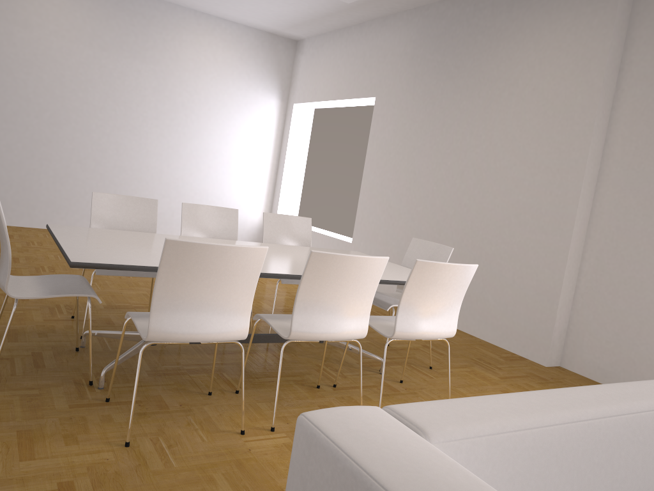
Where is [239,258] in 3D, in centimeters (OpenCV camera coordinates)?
(-39, 11, 252)

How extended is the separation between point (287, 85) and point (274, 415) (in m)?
7.47

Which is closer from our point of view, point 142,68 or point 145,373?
point 145,373

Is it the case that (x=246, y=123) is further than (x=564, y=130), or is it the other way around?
(x=246, y=123)

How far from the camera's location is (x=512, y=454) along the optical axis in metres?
1.09

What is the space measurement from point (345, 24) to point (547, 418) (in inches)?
300

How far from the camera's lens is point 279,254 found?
3.87 metres

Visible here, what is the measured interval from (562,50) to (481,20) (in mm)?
1164

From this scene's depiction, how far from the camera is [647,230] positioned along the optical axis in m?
4.41

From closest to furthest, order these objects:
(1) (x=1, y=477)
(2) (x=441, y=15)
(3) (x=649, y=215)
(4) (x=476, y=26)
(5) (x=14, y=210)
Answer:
(1) (x=1, y=477), (3) (x=649, y=215), (4) (x=476, y=26), (2) (x=441, y=15), (5) (x=14, y=210)

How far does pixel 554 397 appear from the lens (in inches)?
50.9

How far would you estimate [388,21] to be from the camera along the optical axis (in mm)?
7272

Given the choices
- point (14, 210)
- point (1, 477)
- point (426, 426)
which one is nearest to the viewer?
point (426, 426)

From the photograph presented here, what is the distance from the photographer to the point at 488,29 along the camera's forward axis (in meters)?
5.78

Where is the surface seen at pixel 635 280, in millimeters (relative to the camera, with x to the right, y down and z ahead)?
(2427, 373, 4459)

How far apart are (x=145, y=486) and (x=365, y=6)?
633 cm

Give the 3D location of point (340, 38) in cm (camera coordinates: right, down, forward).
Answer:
(20, -284, 825)

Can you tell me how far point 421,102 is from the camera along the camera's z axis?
6570 millimetres

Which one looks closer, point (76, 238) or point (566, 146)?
point (76, 238)

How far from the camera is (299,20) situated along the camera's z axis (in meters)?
8.17

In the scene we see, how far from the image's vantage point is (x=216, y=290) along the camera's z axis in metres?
2.54

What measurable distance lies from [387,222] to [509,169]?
1.88 meters

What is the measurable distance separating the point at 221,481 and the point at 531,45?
4.70 meters
